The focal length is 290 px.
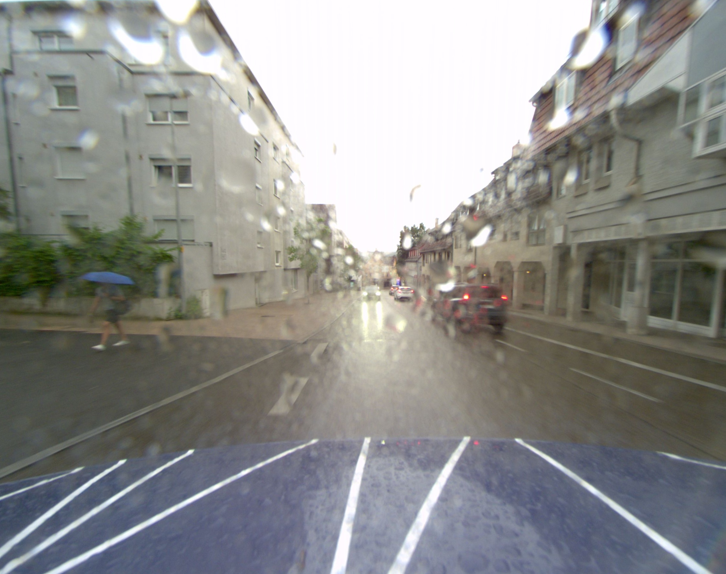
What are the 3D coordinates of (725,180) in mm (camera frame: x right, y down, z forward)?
(8396, -2446, 6654)

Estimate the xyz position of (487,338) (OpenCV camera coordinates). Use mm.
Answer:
(3878, 1600, 8989)

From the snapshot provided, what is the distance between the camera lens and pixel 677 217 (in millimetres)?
7908

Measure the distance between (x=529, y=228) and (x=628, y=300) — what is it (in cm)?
684

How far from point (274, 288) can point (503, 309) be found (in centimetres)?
1778

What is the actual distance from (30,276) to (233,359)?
9.60 meters

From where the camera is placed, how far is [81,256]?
10.5 m

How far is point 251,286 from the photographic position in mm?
18264

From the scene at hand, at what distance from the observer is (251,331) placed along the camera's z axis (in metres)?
10.2

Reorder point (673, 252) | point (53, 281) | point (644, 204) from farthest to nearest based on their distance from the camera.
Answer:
1. point (673, 252)
2. point (53, 281)
3. point (644, 204)

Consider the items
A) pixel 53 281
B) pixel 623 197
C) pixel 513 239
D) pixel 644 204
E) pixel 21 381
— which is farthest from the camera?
pixel 513 239

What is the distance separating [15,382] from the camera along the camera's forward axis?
195 inches

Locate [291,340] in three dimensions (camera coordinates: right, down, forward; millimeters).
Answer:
(-2219, 1668, 9232)

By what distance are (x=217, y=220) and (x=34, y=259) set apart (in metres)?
6.18

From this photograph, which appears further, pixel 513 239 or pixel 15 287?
pixel 513 239

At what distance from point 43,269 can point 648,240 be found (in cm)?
2024

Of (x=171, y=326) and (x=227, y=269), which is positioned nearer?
(x=171, y=326)

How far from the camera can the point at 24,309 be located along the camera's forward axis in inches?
416

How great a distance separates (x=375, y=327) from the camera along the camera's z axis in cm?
1160

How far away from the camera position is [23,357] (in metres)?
6.37

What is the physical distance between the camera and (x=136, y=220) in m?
13.4

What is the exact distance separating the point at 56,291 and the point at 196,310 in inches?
198

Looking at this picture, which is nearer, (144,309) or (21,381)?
(21,381)
